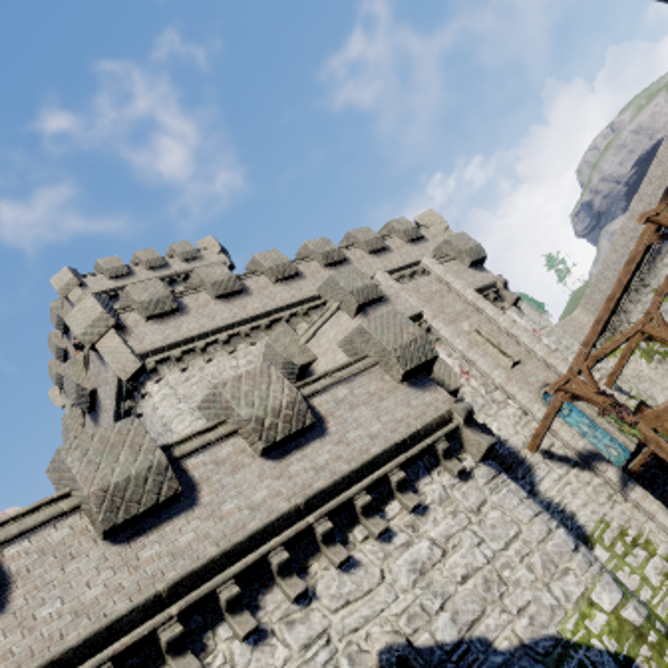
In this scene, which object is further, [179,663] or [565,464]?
[565,464]

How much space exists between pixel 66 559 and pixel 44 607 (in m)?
0.74

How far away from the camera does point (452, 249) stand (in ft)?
95.4

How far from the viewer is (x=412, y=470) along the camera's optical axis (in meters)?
14.9

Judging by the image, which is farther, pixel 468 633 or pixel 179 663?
pixel 468 633

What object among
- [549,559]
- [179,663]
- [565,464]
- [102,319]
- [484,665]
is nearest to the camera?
[179,663]

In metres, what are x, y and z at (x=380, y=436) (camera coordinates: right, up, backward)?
(1.14, -2.18, -14.77)

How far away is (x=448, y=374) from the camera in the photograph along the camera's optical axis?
1947 cm

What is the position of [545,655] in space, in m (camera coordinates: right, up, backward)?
(3.98, -5.79, -12.29)

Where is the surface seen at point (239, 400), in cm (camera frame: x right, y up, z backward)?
(-181, -125, -1410)

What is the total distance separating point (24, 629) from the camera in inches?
431

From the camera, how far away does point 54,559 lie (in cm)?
1173

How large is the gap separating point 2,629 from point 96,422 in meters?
18.9

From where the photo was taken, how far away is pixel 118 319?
2684 cm

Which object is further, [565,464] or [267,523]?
[565,464]

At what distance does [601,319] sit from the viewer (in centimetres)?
1789

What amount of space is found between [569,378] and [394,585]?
9.31 meters

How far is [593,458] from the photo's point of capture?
21.2 metres

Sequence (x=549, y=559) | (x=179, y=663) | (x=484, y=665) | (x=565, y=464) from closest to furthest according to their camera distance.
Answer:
(x=179, y=663) < (x=484, y=665) < (x=549, y=559) < (x=565, y=464)

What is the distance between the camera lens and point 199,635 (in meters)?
11.7

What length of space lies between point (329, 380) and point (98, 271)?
3410 centimetres

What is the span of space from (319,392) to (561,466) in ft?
34.2

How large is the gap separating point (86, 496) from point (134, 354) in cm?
1401
